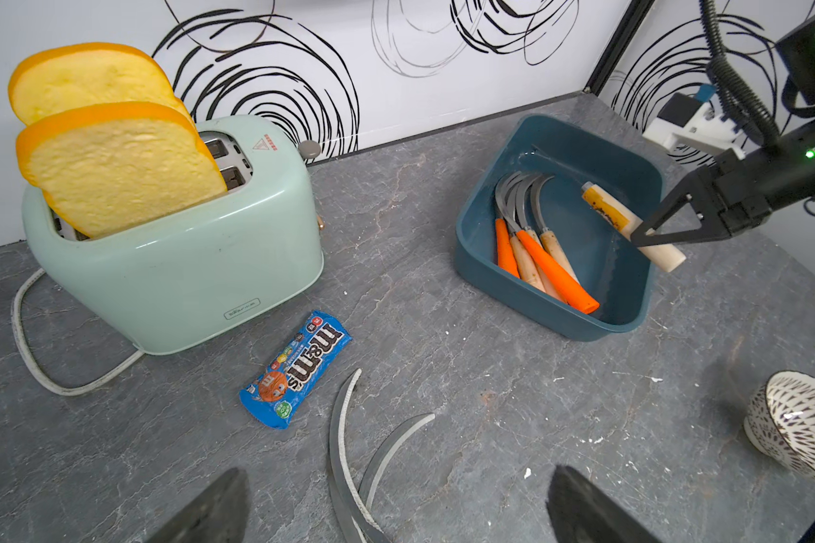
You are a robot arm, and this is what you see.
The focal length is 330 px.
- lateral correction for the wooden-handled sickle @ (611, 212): right
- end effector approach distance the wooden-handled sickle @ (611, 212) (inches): 12.9
